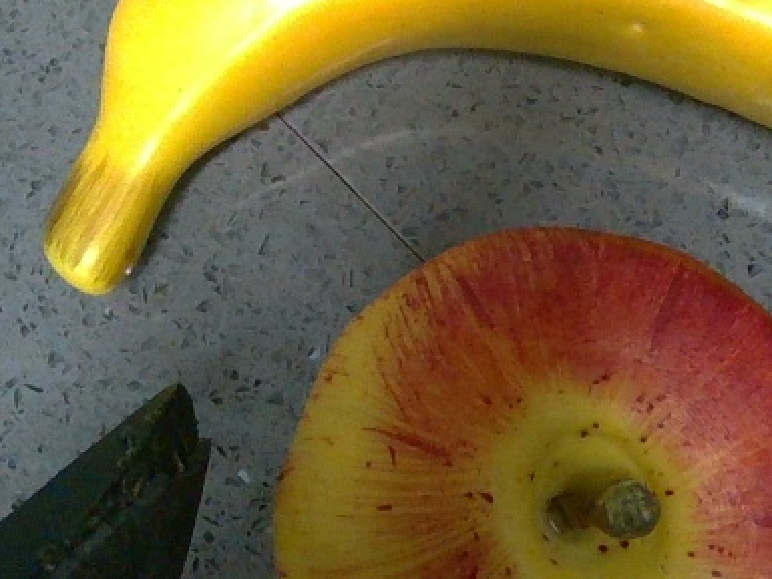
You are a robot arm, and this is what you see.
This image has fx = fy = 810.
Q: The gripper needs to line up with the apple seen at (x=577, y=479); what side-to-side move does that take, in millimetres? Use signs: + is right.
A: +5
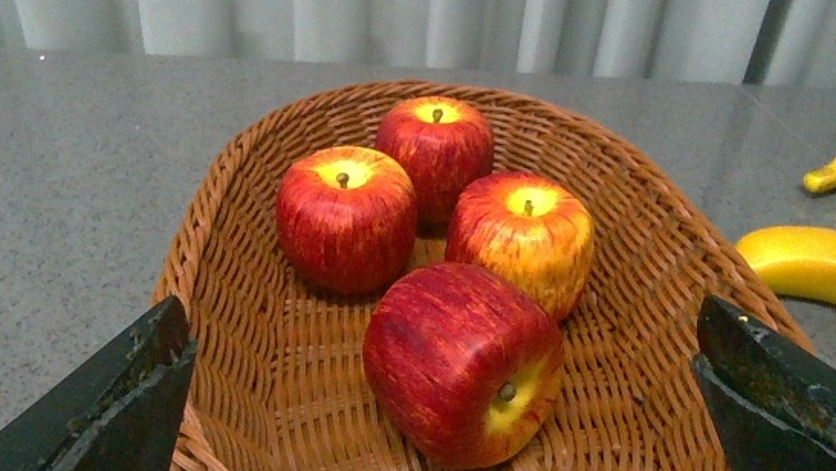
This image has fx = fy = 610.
Q: The gripper needs to line up with the tipped-over apple seen at (x=462, y=360); what side-to-side move does that take, in millimetres? Count right as positive.
A: +19
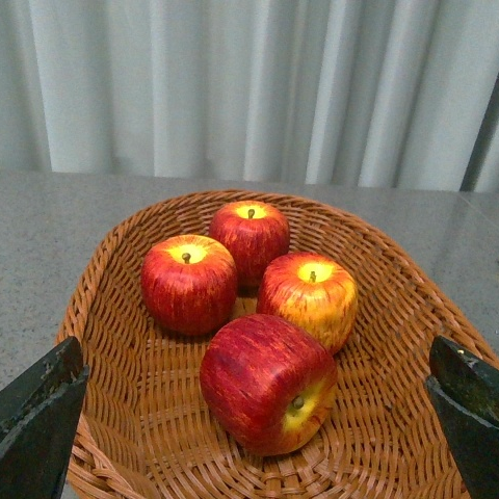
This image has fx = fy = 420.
Q: The gripper needs to line up with the oval brown wicker basket seen at (x=107, y=343); what side-to-side move does that take, in millimetres? Count right as positive.
A: -74
